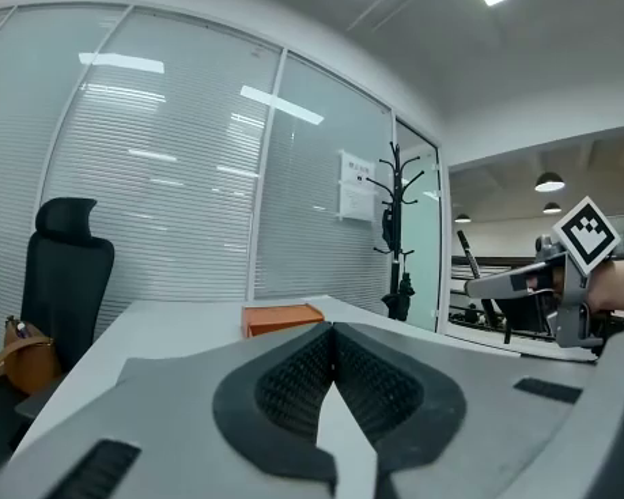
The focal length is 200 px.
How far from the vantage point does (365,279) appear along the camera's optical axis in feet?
4.794

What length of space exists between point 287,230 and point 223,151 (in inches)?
21.66

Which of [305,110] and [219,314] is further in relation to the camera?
[305,110]

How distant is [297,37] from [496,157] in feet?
7.861

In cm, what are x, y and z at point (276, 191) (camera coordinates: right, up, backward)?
(-20.3, 32.5, -112.0)

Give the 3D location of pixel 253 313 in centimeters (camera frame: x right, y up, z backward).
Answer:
(-19.0, -21.0, -66.1)

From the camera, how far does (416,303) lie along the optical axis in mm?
1953

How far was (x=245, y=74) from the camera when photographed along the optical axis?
0.960m

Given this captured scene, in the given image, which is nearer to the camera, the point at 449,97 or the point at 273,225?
the point at 273,225

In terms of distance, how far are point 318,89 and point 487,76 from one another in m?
2.499

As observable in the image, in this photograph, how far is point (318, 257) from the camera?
126.9cm

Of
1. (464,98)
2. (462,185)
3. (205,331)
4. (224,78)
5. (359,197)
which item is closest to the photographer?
(205,331)

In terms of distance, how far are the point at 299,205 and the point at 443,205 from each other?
73.69 inches

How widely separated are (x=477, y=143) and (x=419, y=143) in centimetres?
76.5

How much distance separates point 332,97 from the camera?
1.274 metres

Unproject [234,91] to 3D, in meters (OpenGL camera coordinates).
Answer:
(-0.469, 0.885, -0.947)

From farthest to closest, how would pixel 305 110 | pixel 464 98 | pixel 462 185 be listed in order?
pixel 462 185 → pixel 464 98 → pixel 305 110

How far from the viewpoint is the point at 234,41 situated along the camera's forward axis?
0.893m

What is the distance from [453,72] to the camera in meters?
1.914

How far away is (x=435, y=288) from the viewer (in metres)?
2.094

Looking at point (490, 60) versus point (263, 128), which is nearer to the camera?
point (263, 128)

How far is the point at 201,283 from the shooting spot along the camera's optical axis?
0.956 metres

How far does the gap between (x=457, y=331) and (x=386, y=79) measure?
3018 millimetres
